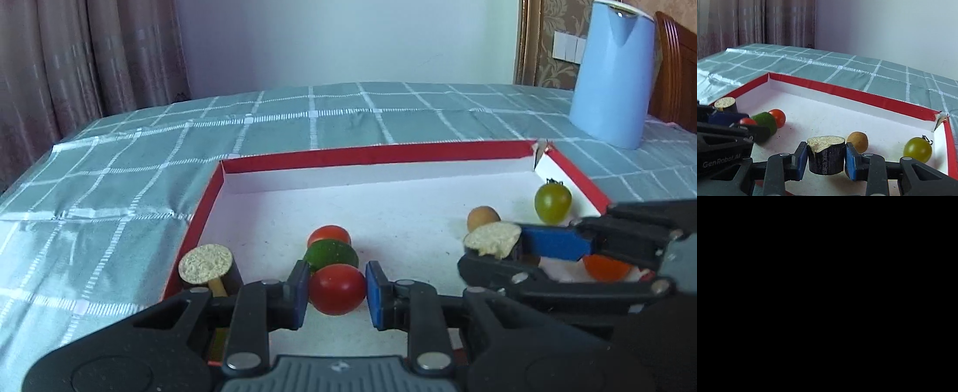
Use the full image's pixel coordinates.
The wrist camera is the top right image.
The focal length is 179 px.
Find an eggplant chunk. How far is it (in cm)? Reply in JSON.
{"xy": [826, 154], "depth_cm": 12.2}
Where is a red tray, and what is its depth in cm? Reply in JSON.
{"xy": [853, 92], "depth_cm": 27.7}
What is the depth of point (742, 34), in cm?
86.4
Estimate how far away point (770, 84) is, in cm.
33.2
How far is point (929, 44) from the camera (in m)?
0.858
